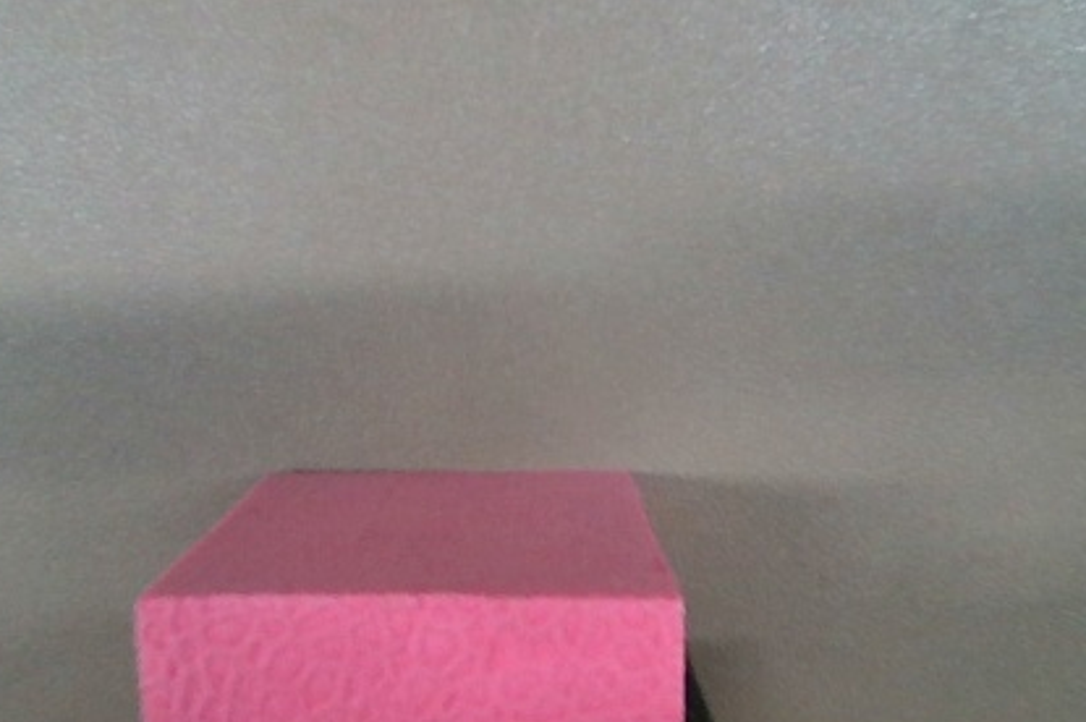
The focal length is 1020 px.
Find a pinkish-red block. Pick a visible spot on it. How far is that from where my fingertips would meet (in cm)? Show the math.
Where the fingertips would meet: at (444, 663), depth ≈ 16.4 cm
Pinkish-red block: at (414, 676), depth ≈ 10.7 cm
Ahead = object depth − fingertip depth = 10.7 − 16.4 = -5.7 cm
Right of the fingertips ≈ 0.1 cm
Down from the fingertips ≈ -1.9 cm
Total distance = √(ahead² + right² + down²) = √((-5.7)² + 0.1² + (-1.9)²) = 6.0 cm
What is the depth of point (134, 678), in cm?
17.3
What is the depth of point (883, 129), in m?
0.155
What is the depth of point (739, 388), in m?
0.161
